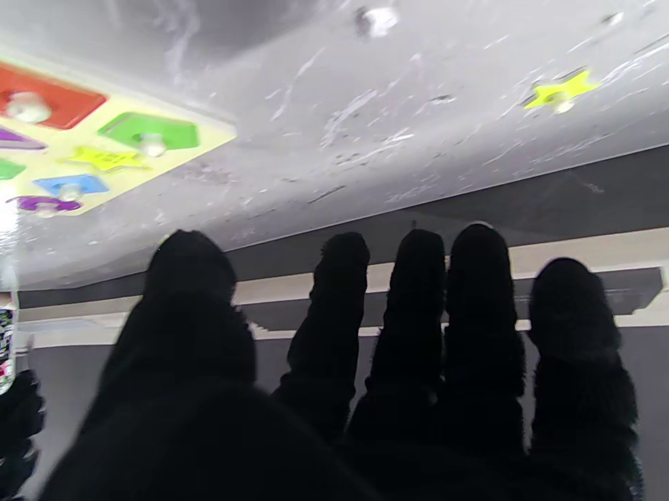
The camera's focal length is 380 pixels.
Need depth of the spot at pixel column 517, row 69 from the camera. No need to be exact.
20 cm
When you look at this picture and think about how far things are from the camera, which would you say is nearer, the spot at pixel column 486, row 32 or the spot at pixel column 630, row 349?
the spot at pixel column 486, row 32
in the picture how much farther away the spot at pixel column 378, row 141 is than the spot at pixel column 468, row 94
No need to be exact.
5 cm
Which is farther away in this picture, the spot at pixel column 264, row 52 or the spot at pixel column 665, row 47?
the spot at pixel column 665, row 47
